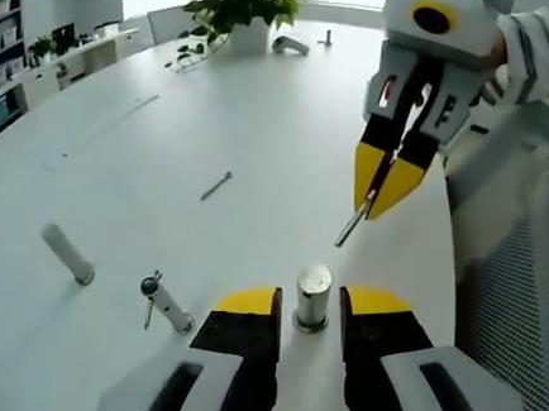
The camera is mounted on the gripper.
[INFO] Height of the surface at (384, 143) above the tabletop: 108 mm.
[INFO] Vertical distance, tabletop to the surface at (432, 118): 129 mm.
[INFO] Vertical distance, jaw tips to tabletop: 80 mm.
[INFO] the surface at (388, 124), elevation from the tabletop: 117 mm.
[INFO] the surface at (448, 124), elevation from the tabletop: 129 mm.
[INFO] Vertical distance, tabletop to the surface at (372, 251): 0 mm.
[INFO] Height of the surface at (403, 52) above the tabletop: 163 mm.
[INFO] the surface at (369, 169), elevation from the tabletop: 93 mm.
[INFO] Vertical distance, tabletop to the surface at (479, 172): 31 mm.
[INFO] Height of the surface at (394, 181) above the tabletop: 93 mm.
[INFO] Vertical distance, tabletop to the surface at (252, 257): 0 mm.
